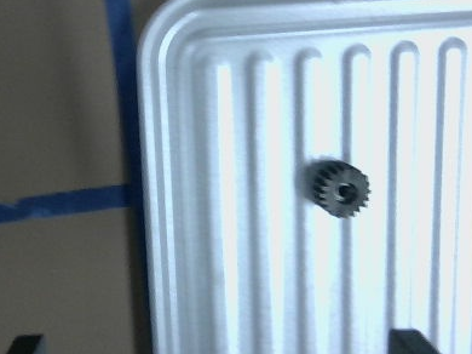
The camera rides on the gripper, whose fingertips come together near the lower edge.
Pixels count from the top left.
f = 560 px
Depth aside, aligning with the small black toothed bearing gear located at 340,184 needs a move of 5.5 cm right and 3.5 cm up.
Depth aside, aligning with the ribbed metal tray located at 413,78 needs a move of 8.7 cm right and 7.8 cm up.
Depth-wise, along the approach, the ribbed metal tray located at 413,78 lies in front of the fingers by 7.8 cm.
